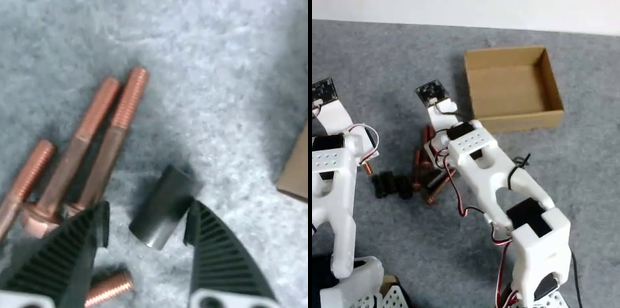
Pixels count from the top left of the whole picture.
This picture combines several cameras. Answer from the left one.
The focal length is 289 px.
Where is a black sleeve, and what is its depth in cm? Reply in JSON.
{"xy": [165, 201], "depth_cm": 12.5}
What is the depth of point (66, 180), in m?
0.126
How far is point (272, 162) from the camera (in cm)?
13.5
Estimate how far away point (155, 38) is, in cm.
13.2
